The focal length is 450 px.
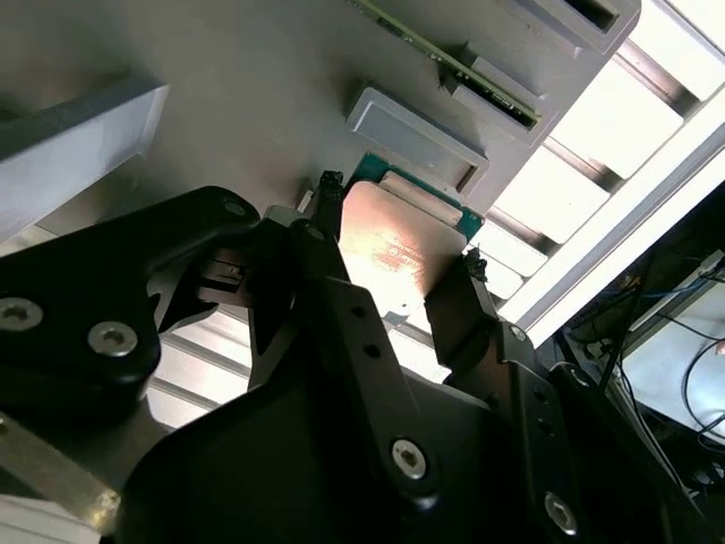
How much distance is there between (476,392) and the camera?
0.105 metres

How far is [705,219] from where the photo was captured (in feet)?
3.114

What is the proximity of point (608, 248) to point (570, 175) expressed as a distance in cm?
4.7

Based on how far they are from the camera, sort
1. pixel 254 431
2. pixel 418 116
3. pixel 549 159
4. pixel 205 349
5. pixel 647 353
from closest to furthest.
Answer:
pixel 254 431, pixel 418 116, pixel 549 159, pixel 205 349, pixel 647 353

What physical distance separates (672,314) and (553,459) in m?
1.292

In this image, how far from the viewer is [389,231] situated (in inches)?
5.58

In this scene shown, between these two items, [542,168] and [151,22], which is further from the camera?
[542,168]

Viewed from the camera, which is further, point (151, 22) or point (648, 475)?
point (151, 22)

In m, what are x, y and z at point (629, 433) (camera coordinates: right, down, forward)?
(0.057, 0.035, 0.094)

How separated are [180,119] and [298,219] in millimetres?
103

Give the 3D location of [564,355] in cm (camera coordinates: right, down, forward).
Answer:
(52.8, 22.1, 115.8)

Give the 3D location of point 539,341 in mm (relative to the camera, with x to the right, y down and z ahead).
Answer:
(100, 40, 251)

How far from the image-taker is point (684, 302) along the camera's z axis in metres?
1.096

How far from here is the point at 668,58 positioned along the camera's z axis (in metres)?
0.173

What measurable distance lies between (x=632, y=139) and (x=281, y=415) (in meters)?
0.193

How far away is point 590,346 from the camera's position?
1.294 metres

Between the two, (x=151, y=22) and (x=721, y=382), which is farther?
(x=721, y=382)

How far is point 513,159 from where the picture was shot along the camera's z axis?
0.618 feet

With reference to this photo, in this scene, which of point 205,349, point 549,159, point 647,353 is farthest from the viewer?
point 647,353

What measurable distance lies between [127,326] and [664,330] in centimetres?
136.4

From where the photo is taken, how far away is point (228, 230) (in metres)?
0.099

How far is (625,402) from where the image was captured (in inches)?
40.36

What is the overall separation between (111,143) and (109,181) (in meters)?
0.050
